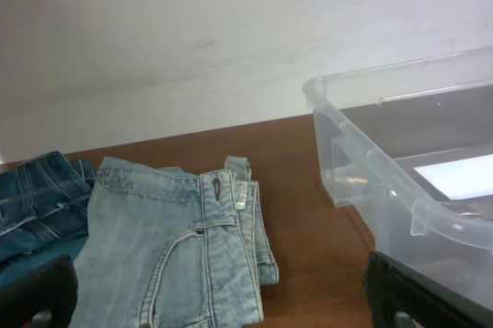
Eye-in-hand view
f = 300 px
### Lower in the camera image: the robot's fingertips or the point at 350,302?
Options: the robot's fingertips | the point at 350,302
the point at 350,302

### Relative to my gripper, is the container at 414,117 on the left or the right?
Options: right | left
right

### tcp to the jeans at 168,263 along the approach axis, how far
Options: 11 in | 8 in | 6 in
6 in

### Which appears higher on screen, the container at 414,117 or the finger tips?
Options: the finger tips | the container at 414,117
the container at 414,117

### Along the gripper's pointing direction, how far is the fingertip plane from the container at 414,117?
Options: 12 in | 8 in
12 in

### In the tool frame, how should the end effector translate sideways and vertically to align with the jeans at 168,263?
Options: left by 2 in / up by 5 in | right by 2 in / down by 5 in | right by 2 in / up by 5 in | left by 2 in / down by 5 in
left by 2 in / down by 5 in

